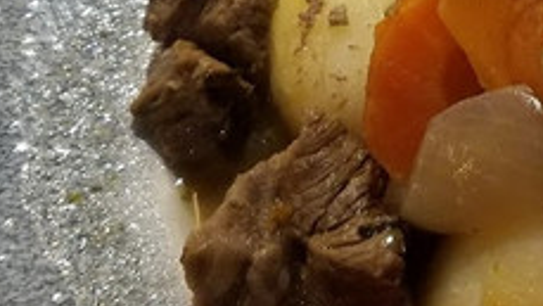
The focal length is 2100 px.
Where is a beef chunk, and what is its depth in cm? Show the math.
Pixel: (302, 240)
Edge pixels: (193, 297), (382, 200)
Size in the image = √((382 - 193)² + (297 - 200)²) = 212 px
True size ≈ 3.7 cm
Distance = focal length × true size / size in the image = 2100 × 3.7 / 212 = 36.7 cm
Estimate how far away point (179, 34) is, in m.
0.398
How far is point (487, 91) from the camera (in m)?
0.365
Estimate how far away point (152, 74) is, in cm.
39.1
